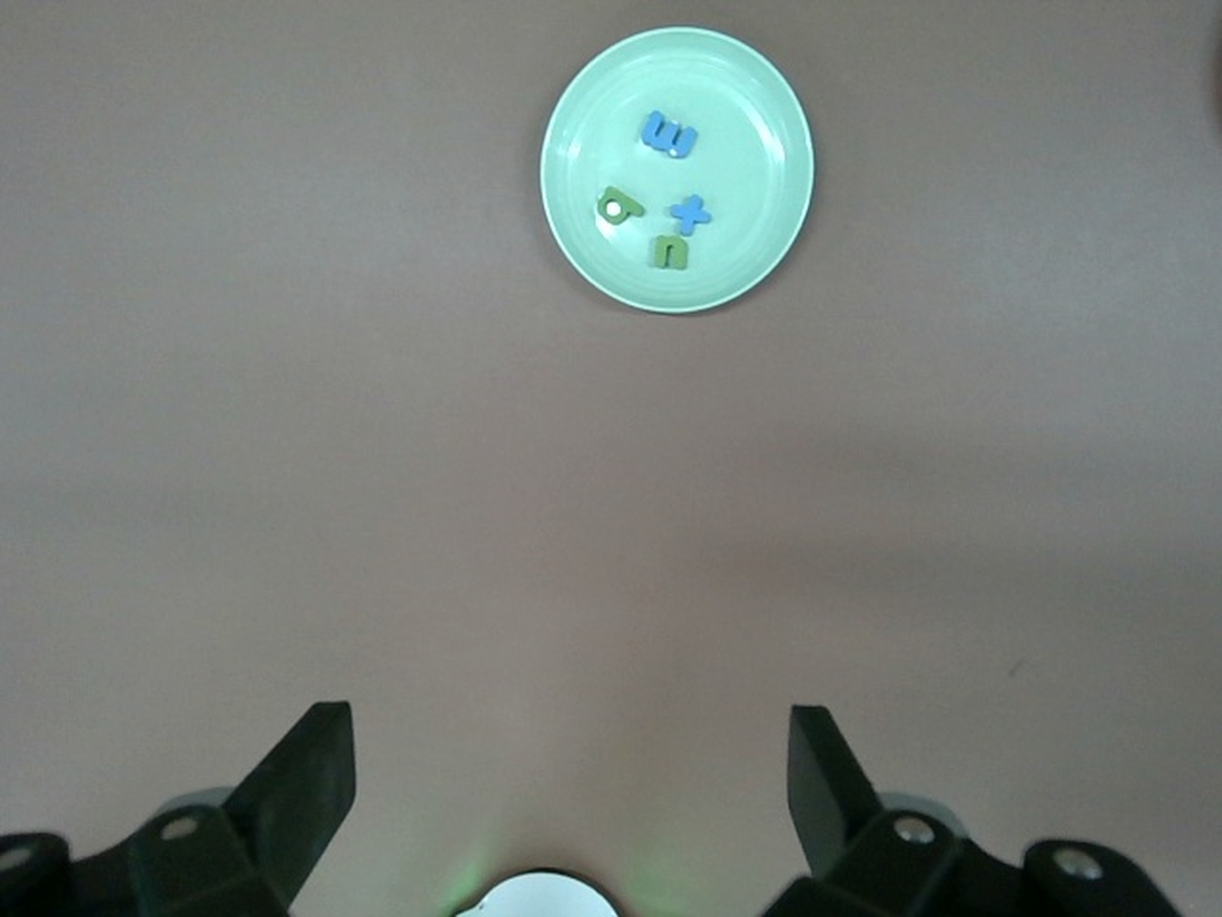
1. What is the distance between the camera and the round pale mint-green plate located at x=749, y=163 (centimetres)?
Approximately 55.6 centimetres.
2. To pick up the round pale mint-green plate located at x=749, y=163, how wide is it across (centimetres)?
20.0 centimetres or so.
